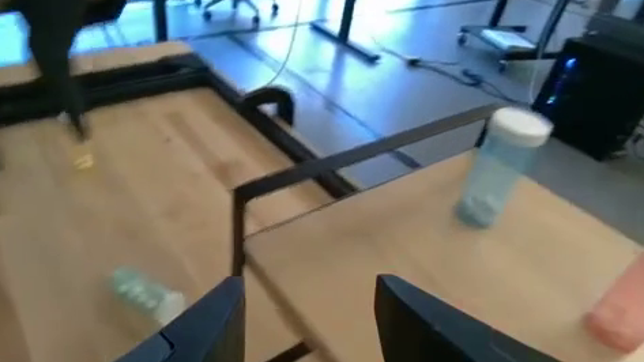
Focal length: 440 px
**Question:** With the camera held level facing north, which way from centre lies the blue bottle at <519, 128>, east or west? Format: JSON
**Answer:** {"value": "east"}

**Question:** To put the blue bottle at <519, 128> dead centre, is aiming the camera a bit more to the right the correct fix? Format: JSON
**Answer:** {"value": "yes"}

